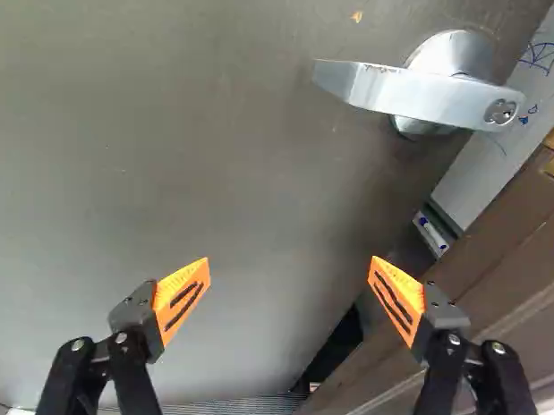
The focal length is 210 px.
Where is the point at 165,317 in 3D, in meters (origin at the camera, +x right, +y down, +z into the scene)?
(-0.066, 0.065, 0.125)

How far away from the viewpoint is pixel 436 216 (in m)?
0.633

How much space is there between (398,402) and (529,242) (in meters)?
0.246

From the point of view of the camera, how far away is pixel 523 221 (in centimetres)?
14.6

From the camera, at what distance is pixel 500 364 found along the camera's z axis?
85 millimetres

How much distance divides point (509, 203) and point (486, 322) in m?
0.100

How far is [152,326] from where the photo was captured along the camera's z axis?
11.4 centimetres

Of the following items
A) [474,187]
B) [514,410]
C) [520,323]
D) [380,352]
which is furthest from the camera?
[474,187]

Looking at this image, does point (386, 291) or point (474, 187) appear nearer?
point (386, 291)

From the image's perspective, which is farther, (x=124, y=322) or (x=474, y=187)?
(x=474, y=187)

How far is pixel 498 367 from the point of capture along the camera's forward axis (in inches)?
3.33

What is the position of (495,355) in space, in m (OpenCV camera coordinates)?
(0.101, 0.069, 0.090)

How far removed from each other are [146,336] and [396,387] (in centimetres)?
30.6

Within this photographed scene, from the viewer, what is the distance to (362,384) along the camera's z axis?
12.60 inches

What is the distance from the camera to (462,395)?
18.0 cm

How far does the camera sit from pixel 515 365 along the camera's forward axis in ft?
0.277

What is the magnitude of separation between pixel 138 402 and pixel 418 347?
0.136 m

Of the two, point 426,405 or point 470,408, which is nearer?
point 426,405

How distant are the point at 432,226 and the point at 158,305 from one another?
72.4 cm

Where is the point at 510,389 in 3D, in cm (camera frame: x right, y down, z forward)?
(9.4, 7.3, 7.5)

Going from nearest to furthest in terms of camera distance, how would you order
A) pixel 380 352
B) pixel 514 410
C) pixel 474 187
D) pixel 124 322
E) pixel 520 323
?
pixel 514 410
pixel 124 322
pixel 520 323
pixel 380 352
pixel 474 187

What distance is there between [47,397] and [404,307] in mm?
175

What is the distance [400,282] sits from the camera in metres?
0.138
